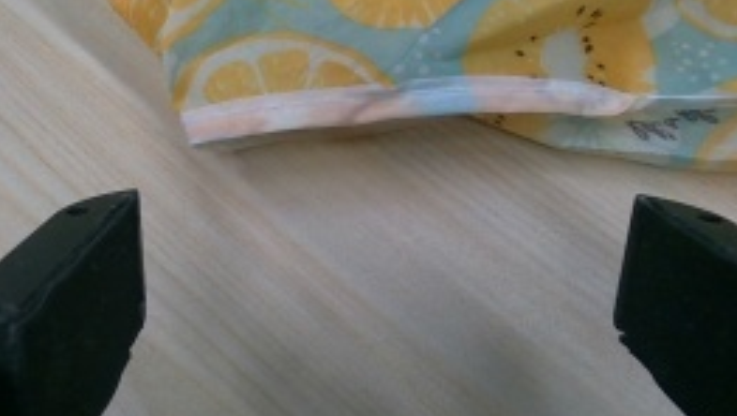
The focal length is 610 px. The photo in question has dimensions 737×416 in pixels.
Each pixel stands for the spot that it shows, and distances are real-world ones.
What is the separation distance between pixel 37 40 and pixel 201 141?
0.211 feet

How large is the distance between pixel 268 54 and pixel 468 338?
2.84 inches

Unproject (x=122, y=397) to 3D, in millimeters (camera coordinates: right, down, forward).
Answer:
(-48, 37, 118)

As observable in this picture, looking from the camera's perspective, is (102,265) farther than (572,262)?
No

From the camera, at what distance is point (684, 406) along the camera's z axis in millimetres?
84

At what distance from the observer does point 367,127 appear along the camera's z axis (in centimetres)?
13.4

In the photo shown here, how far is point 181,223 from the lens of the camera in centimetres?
13.2

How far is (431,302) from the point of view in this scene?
0.130 metres

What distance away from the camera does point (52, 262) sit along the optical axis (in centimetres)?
6.8

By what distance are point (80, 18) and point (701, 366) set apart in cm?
15.3

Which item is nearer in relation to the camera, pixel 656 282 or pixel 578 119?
pixel 656 282

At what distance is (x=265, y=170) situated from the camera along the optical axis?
0.138 metres

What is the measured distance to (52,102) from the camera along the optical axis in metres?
0.141

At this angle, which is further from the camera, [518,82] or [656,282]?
[518,82]

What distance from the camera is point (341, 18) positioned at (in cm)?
12.9

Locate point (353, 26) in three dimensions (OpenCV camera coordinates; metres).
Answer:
(-0.003, -0.039, 0.129)

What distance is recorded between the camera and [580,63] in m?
0.138

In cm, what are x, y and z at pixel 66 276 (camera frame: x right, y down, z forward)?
(-3.4, 0.8, 6.7)

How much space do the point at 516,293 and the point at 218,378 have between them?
64 mm

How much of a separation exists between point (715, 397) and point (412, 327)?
60 millimetres

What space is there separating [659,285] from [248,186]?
3.31 inches
